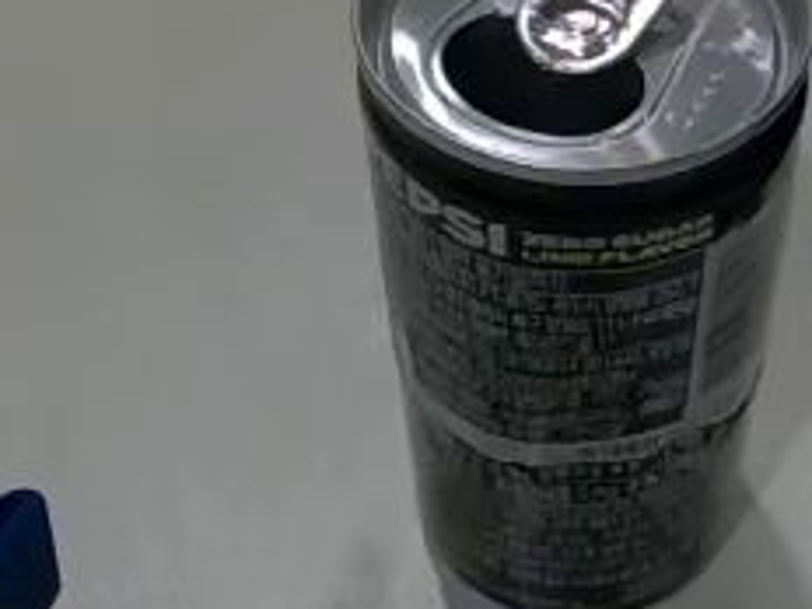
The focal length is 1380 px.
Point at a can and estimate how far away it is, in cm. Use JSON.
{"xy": [579, 152], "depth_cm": 14.4}
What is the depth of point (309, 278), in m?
0.261
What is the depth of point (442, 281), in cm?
15.9
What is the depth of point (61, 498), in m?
0.227
